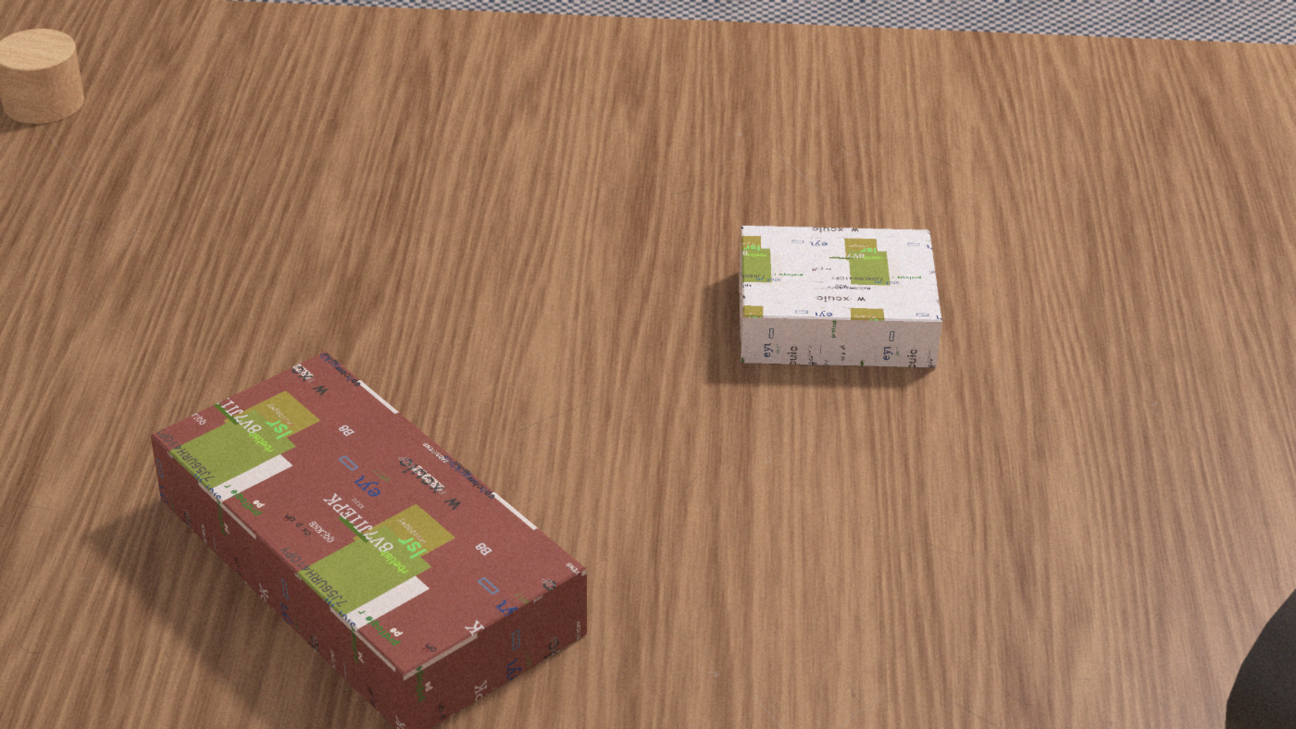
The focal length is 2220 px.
What is the range offset of the surface at (1250, 61) behind the surface at (348, 490)? 344 millimeters
Estimate the camera's range to the cylinder at (40, 76). 1152 millimeters
Is the box at (838, 297) in excess of 2000 millimeters from the lens? Yes or no? No
From the cylinder at (40, 76), how far is the box at (838, 297)? 441 millimeters
Guess how far the surface at (847, 302) is from the lens. 1012 millimeters
How far from the camera would you say the surface at (920, 265) is? 1035 millimeters
Estimate how far the surface at (59, 106) lies from the surface at (1250, 61) in the physical scene. 649 millimeters
Estimate the distance from the camera to the surface at (59, 106). 1168 millimeters
